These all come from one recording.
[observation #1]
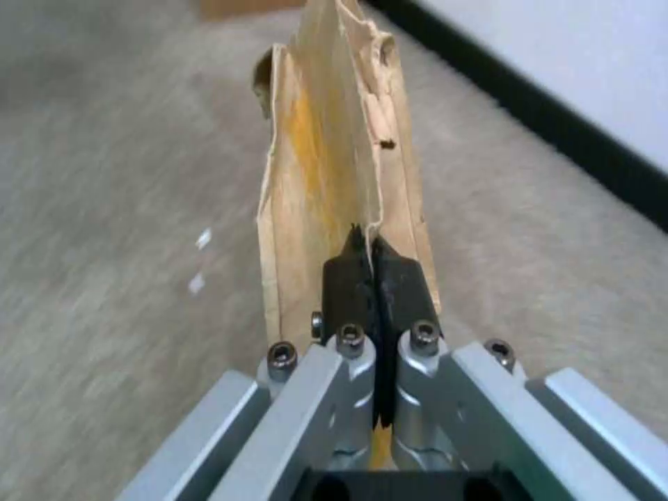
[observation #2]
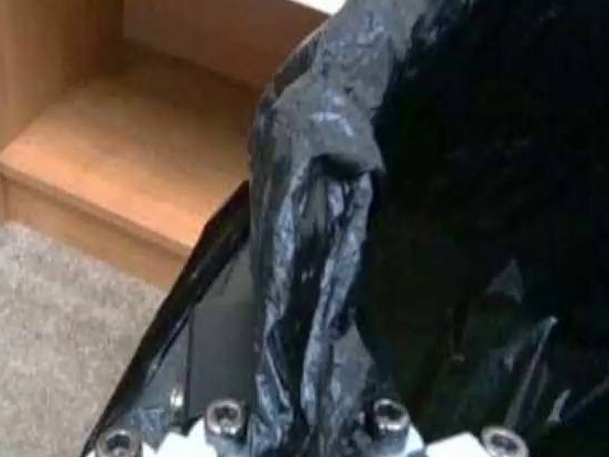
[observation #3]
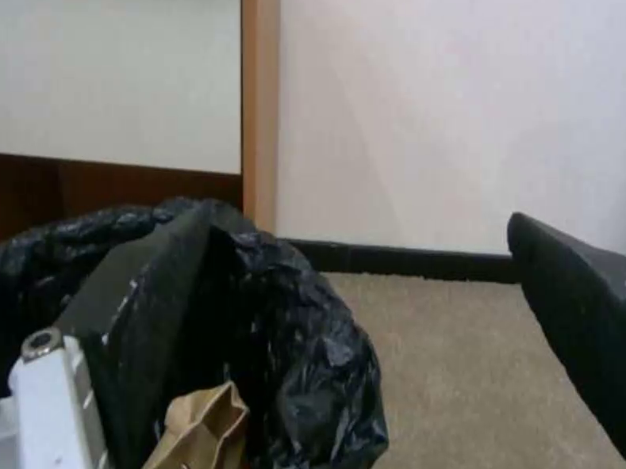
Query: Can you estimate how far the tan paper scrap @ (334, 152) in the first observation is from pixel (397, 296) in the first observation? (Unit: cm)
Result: 6.8
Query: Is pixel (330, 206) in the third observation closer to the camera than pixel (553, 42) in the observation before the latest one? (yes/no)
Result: no
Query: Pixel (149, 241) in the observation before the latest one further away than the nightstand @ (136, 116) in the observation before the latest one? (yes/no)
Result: no
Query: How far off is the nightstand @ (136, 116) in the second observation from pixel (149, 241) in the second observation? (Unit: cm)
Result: 16.5
